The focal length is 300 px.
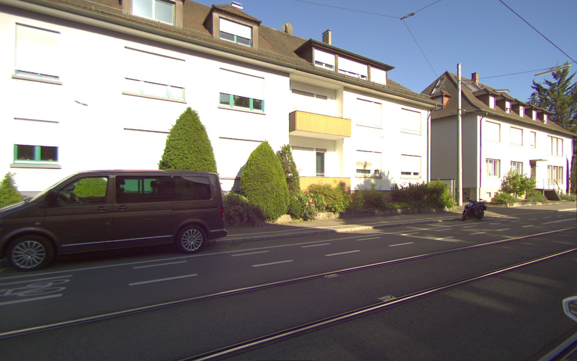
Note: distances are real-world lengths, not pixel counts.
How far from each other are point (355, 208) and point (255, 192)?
18.9 ft

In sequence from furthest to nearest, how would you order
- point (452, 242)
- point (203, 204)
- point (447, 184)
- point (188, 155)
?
point (447, 184) > point (188, 155) > point (452, 242) > point (203, 204)

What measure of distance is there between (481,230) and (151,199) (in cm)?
1042

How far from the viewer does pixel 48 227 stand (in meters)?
5.77

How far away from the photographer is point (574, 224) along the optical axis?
39.4ft

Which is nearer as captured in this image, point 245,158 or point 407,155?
point 245,158

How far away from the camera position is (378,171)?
18.7m

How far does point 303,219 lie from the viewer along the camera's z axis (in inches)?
507

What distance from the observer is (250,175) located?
11920mm

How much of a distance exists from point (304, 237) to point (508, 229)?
7529 mm

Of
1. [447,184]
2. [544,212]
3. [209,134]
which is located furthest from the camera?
[447,184]

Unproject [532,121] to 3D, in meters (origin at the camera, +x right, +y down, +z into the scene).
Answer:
(23.80, -5.75, 29.19)

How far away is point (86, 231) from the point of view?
239 inches

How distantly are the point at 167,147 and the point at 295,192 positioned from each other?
18.1 feet

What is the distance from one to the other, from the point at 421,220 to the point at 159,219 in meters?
11.3

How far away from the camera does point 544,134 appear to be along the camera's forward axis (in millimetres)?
32696

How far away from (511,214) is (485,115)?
12.0 meters

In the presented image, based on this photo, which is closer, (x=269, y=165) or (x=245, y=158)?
(x=269, y=165)

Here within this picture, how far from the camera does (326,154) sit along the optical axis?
56.6 feet

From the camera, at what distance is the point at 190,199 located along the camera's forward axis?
279 inches

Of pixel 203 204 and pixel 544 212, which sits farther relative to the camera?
pixel 544 212

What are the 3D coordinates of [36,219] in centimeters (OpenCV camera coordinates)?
(-486, 68, 565)

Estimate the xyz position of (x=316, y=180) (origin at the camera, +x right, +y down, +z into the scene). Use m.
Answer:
(1.31, -0.10, 15.10)
